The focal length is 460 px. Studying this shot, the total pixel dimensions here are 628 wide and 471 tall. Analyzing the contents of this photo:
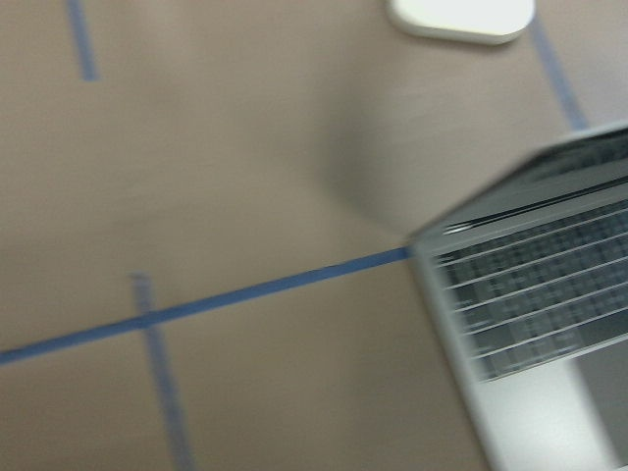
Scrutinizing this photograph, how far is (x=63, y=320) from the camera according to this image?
344 millimetres

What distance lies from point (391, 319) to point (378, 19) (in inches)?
10.47

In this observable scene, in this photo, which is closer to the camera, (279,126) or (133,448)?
(133,448)

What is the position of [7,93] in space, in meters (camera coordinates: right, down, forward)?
(-0.254, -0.120, 0.375)

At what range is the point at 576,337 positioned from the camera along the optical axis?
36.1 centimetres

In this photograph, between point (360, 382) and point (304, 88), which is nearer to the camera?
point (360, 382)

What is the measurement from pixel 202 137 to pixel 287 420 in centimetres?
23.4

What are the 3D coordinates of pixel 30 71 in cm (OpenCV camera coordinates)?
(-23.8, -14.0, 38.1)

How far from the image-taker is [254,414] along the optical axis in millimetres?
339

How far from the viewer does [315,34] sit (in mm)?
403

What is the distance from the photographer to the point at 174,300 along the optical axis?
351 millimetres

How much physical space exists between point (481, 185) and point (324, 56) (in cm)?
17.6

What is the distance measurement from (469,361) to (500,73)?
0.831 ft

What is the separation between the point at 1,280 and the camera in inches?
13.64

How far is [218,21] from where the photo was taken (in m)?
0.400

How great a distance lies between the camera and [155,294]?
35.1 cm

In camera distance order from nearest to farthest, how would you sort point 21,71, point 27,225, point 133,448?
point 133,448, point 27,225, point 21,71

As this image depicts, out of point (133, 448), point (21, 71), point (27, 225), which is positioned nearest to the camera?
point (133, 448)

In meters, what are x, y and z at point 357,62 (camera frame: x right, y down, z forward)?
(0.038, -0.154, 0.401)

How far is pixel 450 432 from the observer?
1.128 ft

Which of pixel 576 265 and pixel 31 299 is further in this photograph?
pixel 576 265

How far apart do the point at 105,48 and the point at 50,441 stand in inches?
12.38

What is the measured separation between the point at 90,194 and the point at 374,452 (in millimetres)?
296
